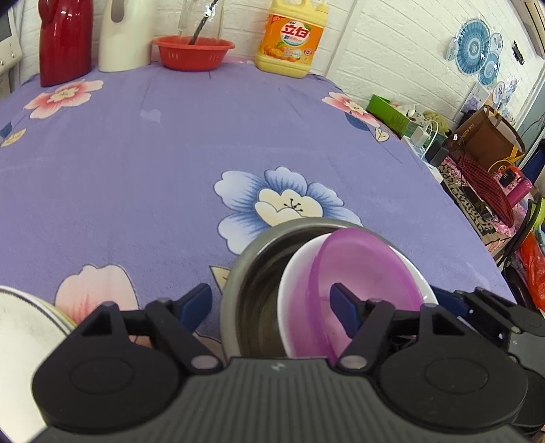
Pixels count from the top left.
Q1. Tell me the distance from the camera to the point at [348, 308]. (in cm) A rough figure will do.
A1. 11

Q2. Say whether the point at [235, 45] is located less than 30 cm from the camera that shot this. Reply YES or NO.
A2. NO

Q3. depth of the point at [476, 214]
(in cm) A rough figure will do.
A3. 58

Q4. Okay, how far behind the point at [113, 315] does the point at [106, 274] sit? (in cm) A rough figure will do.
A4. 6

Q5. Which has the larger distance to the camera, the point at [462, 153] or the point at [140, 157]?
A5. point at [462, 153]

